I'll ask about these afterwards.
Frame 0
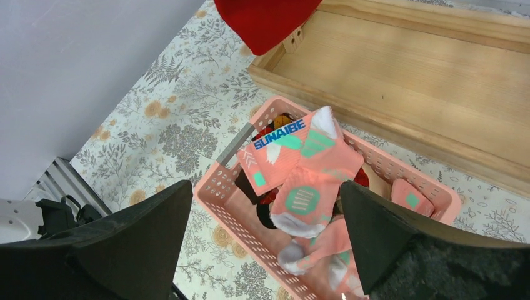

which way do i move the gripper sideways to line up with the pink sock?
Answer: right
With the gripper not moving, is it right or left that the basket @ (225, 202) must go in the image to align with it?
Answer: right
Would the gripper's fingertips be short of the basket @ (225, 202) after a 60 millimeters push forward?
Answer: yes
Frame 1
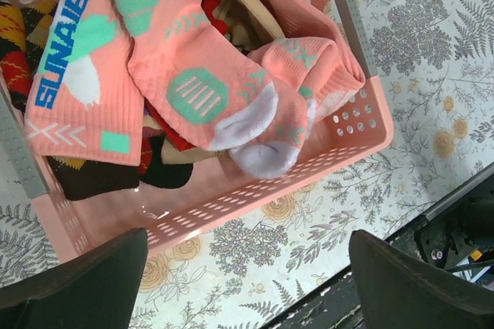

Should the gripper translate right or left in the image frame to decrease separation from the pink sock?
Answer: left
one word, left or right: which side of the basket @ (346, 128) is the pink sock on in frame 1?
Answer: left
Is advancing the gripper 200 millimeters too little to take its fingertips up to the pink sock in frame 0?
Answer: no
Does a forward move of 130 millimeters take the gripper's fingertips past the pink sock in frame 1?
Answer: no
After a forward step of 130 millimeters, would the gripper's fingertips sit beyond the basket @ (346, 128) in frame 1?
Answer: no
